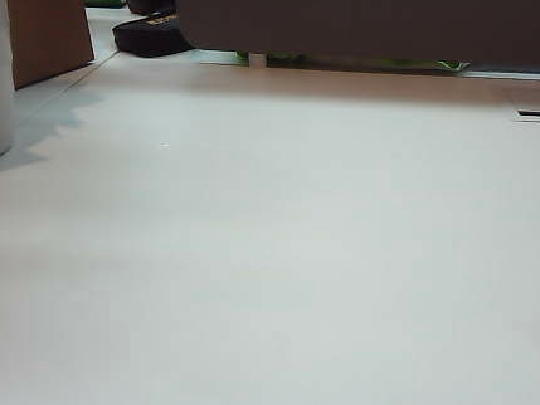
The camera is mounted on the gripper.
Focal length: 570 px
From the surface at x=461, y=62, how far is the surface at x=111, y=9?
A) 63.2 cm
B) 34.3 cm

A)

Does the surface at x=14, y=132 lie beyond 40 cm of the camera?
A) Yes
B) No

A)

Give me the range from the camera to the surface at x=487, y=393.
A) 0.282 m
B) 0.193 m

A)

